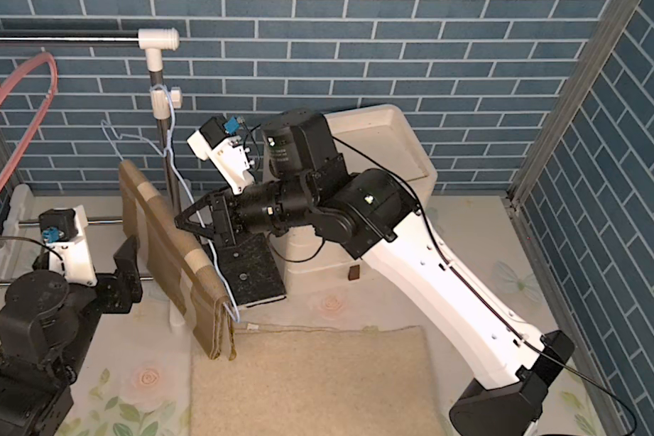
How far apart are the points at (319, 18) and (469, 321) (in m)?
0.653
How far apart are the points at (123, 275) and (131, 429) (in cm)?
39.0
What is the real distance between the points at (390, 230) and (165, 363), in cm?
58.6
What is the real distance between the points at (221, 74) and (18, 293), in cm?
67.8
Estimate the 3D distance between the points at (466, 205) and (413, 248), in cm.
81.0
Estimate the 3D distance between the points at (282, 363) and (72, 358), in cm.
48.2
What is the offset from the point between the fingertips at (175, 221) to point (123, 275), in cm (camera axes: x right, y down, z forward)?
-5.3, 6.4, -5.3
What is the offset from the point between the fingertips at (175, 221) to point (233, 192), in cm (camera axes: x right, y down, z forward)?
7.6, -3.2, -6.4
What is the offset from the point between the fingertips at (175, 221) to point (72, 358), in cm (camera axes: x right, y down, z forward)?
-8.4, 14.4, -13.5
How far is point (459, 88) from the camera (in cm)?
105.4
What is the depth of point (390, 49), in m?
0.989
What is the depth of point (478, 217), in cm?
122.5
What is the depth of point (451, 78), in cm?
103.9
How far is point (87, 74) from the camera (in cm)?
102.7
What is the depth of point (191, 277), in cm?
74.1
